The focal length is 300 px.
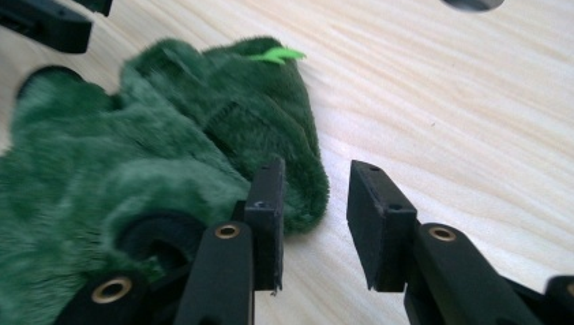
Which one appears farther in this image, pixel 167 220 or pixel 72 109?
pixel 72 109

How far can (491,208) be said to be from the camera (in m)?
0.15

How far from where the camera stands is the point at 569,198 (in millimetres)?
148

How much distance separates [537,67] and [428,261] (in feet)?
0.65

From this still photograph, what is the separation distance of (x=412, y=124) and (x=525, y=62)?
0.303 feet

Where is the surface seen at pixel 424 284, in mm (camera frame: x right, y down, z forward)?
(31, 28, 66)

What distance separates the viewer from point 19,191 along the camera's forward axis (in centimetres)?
12.9

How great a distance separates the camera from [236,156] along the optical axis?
16.2 cm

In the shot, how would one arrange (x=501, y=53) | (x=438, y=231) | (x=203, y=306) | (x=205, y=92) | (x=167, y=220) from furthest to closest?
1. (x=501, y=53)
2. (x=205, y=92)
3. (x=167, y=220)
4. (x=438, y=231)
5. (x=203, y=306)

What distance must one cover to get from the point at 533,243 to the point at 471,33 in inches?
5.74

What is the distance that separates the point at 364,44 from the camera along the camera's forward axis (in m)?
0.21

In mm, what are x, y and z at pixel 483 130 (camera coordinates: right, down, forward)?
(114, -19, 170)

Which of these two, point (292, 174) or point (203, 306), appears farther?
point (292, 174)

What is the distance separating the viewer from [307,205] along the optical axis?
15.1cm

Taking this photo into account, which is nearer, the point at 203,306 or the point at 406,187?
the point at 203,306

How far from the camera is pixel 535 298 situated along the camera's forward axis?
0.198 feet

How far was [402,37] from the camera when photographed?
20.9 centimetres

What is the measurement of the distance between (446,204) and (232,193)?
110 millimetres

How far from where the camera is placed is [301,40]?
21.5 cm

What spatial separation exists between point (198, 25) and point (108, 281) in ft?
0.72

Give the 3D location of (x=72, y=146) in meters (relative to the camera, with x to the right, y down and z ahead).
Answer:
(-0.099, -0.007, 0.136)

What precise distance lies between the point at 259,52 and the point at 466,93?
130 millimetres

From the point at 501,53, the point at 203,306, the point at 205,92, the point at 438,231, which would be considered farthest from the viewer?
the point at 501,53
